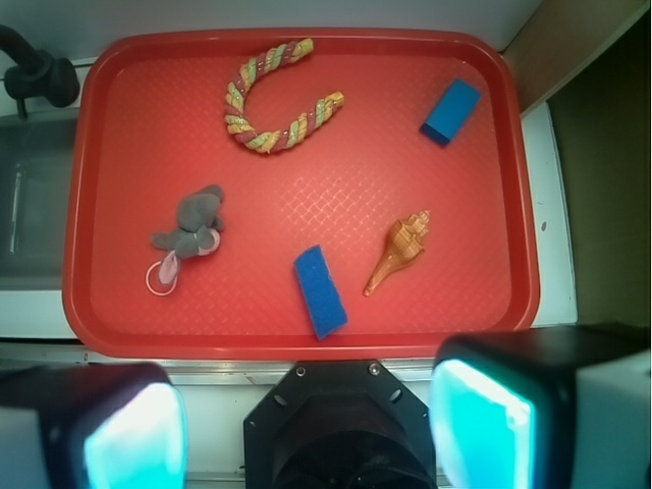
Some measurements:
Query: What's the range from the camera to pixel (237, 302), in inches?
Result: 11.1 in
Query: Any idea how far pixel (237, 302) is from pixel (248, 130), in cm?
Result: 15.0 cm
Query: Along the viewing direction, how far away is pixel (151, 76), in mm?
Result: 310 mm
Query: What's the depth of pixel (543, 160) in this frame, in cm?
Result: 32.3 cm
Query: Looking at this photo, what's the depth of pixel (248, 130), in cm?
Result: 29.7 cm
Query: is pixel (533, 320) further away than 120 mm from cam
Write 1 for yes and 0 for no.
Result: 1
